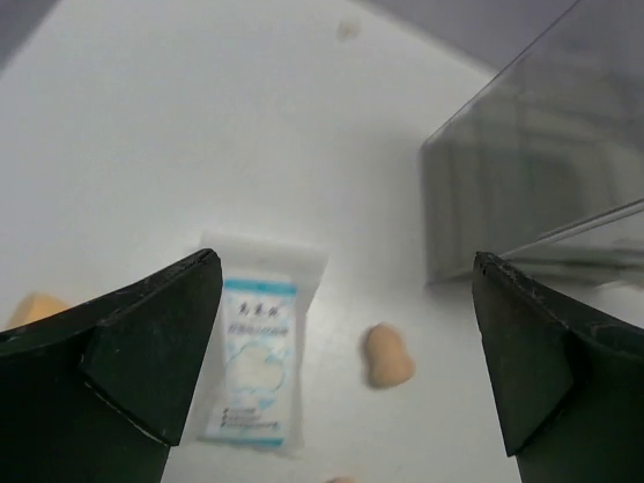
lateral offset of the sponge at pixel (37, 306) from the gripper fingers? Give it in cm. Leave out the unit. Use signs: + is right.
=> -22.5
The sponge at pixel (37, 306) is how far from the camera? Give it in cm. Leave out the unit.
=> 31.9
